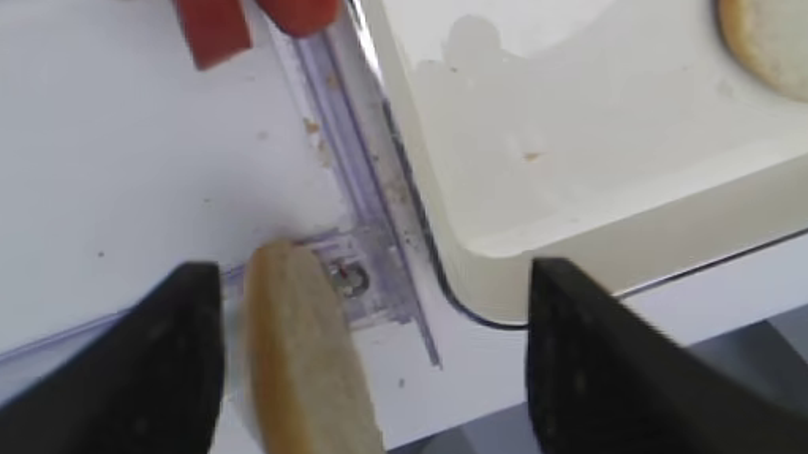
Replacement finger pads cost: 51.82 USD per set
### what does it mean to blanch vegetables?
boil briefly, then chill in ice water

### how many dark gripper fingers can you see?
two fingers

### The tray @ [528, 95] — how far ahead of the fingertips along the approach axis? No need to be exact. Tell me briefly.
About 123 millimeters.

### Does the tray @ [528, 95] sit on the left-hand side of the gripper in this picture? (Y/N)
N

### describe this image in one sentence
A blurry close-up shows dark gripper fingers over a white surface, with a tan bread-like piece near them, a cream tray holding another tan item, and some red objects at the top.

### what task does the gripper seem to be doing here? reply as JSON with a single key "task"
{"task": "handling a tan, bread-like item, possibly food prep"}

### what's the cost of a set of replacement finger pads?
51.82 USD

